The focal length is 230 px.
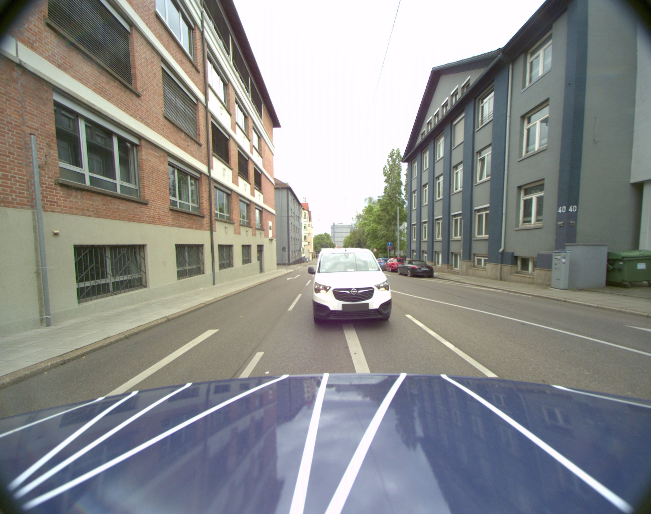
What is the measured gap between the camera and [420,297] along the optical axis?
29.8 ft

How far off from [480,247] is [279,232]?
31134 mm

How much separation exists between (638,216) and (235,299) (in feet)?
58.7

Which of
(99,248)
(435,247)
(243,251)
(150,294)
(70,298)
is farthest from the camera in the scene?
(435,247)

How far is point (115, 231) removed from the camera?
6.99m

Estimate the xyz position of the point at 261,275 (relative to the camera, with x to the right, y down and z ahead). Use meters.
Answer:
(-6.13, 1.48, 21.30)

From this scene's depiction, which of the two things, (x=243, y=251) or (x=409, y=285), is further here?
(x=243, y=251)

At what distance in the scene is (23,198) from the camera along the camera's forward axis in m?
4.92

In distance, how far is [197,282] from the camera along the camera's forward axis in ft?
37.0

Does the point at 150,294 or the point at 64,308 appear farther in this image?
the point at 150,294

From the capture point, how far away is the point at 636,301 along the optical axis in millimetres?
7712

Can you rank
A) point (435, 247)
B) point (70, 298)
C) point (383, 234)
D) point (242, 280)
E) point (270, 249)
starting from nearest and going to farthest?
1. point (70, 298)
2. point (242, 280)
3. point (435, 247)
4. point (270, 249)
5. point (383, 234)

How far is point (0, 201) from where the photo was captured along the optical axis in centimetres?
456

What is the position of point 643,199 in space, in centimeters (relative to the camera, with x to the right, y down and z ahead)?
(1313, -247, 947)

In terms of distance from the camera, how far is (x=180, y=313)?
23.4ft

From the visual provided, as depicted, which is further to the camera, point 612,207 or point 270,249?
point 270,249

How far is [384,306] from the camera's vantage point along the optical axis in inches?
185

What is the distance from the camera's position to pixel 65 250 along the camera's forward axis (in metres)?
5.65

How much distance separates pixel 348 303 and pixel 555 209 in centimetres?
1207

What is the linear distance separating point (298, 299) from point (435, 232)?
17.9 meters

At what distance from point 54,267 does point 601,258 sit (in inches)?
712

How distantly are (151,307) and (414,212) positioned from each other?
26.6 metres

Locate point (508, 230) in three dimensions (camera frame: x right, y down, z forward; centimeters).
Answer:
(1052, -168, 1321)
